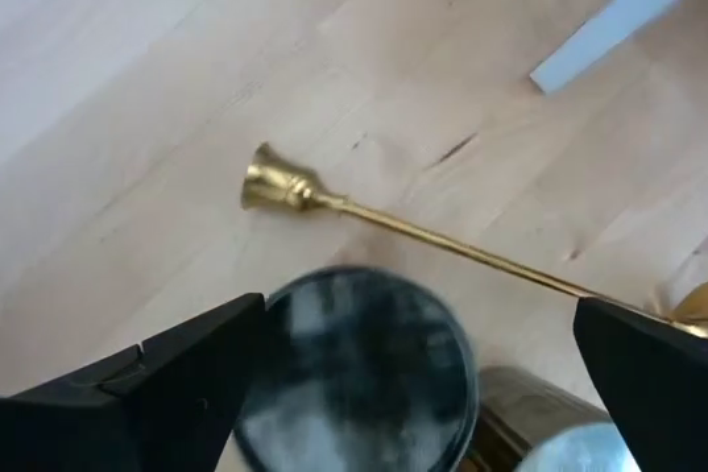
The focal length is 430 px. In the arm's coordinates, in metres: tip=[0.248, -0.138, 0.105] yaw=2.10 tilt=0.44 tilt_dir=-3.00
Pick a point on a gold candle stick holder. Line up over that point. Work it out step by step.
Gold candle stick holder: at (481, 255)
Where the gripper would land: (395, 303)
Gap right in the picture ≈ 0.065 m
Gap up in the picture ≈ 0.016 m
Picture right, in the arm's axes = (cos(yaw), sin(yaw)) = (cos(2.10), sin(2.10)) = (-0.505, 0.863)
Picture up, in the arm's axes = (-sin(yaw), cos(yaw)) = (-0.863, -0.505)
Move = gap right × picture right + gap up × picture up = 0.065 × (-0.505, 0.863) + 0.016 × (-0.863, -0.505) = (-0.047, 0.048) m
New position = tip + move = (0.248, -0.138) + (-0.047, 0.048) = (0.201, -0.090) m
Distance to move = √((-0.047)² + 0.048²) = 0.067 m
Lined up before the move (within 0.02 m)? 0.067 ≥ 0.02, so no
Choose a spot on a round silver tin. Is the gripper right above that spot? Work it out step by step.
Round silver tin: at (354, 360)
Where the gripper would land: (395, 303)
Gap right in the picture ≈ -0.013 m
Gap up in the picture ≈ -0.018 m
Picture right, in the arm's axes = (cos(yaw), sin(yaw)) = (cos(2.10), sin(2.10)) = (-0.505, 0.863)
Picture up, in the arm's axes = (-sin(yaw), cos(yaw)) = (-0.863, -0.505)
Move = gap right × picture right + gap up × picture up = -0.013 × (-0.505, 0.863) + (-0.018) × (-0.863, -0.505) = (0.022, -0.002) m
New position = tip + move = (0.248, -0.138) + (0.022, -0.002) = (0.270, -0.140) m
Distance to move = √(0.022² + (-0.002)²) = 0.022 m
Lined up (within 0.02 m)? 0.022 ≥ 0.02, so no
